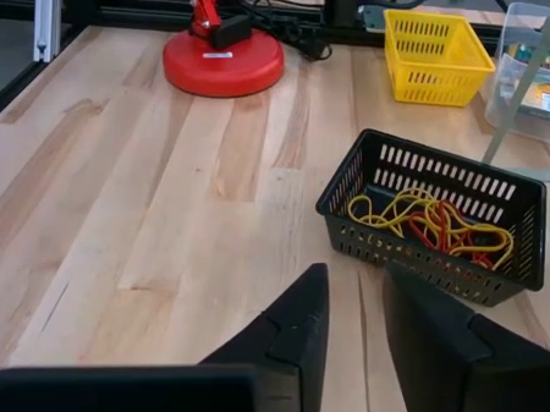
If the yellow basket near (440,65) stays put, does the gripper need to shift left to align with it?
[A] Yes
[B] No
B
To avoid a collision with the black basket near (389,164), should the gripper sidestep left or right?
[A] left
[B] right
A
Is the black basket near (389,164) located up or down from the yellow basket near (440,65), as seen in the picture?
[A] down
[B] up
A
